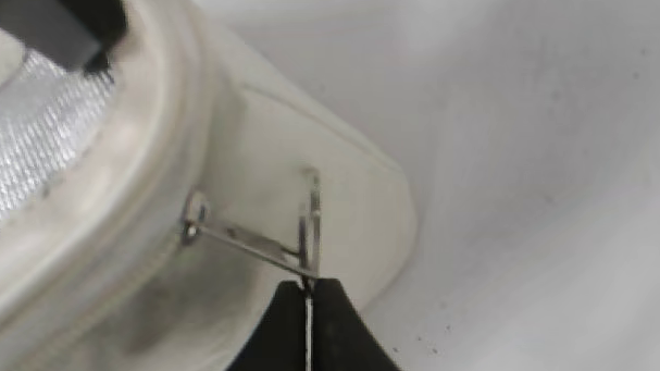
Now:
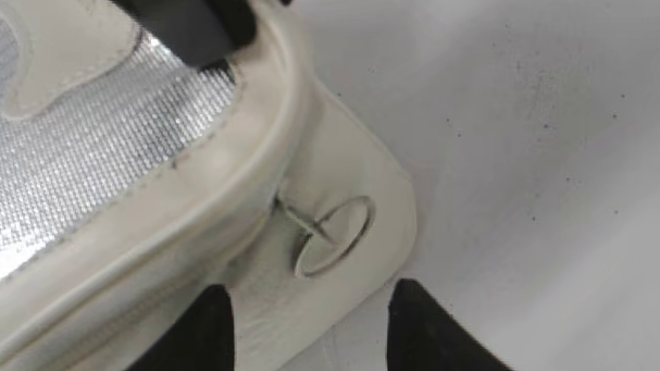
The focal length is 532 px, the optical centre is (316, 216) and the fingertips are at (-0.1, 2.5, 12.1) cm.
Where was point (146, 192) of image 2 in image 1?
[15, 228]
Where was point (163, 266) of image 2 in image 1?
[30, 324]
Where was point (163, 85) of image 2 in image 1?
[47, 97]
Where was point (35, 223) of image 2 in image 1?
out of view
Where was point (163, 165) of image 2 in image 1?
[36, 194]
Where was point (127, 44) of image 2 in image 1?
[17, 55]
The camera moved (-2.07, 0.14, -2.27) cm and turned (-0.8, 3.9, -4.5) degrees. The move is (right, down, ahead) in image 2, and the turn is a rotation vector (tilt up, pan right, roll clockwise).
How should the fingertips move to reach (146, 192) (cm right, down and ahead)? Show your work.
In image 1: (15, 228)
Lens distortion: small
With the camera's turn undone = (15, 228) rotated by (0.8, -3.9, 4.5) degrees = (-35, 195)
Parallax in x = -35 − 146 = -181 px
Pixels from centre = -35 − 316 = -351 px
Depth = (focal length × move right − pixels from centre × move ahead) ÷ parallax = (532 × (-2.07) − (-351) × (-2.27)) ÷ (-181) = (-1101.24 − 796.77) ÷ (-181) = -1898.01 ÷ (-181) = 10.5 cm
Right of the camera = (x − centre x) × depth ÷ focal length = (146 − 316) × 10.5 ÷ 532 = -3.4 cm
Down from the camera = (y − centre y) × depth ÷ focal length = (192 − 216) × 10.5 ÷ 532 = -0.5 cm
Offset = (right, down, depth) − fingertips = (-3.4, -0.5, 10.5) − (-0.1, 2.5, 12.1) = (-3.3, -3.0, -1.6) cm
Between the fingers? no
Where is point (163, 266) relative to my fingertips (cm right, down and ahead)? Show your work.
In image 1: (30, 324)
Lens distortion: small
With the camera's turn undone = (30, 324) rotated by (0.8, -3.9, 4.5) degrees = (-25, 295)
Parallax in x = -25 − 163 = -188 px
Pixels from centre = -25 − 316 = -341 px
Depth = (focal length × move right − pixels from centre × move ahead) ÷ parallax = (532 × (-2.07) − (-341) × (-2.27)) ÷ (-188) = (-1101.24 − 774.07) ÷ (-188) = -1875.31 ÷ (-188) = 10.0 cm
Right of the camera = (x − centre x) × depth ÷ focal length = (163 − 316) × 10.0 ÷ 532 = -2.9 cm
Down from the camera = (y − centre y) × depth ÷ focal length = (266 − 216) × 10.0 ÷ 532 = 0.9 cm
Offset = (right, down, depth) − fingertips = (-2.9, 0.9, 10.0) − (-0.1, 2.5, 12.1) = (-2.8, -1.6, -2.1) cm
Between the fingers? no
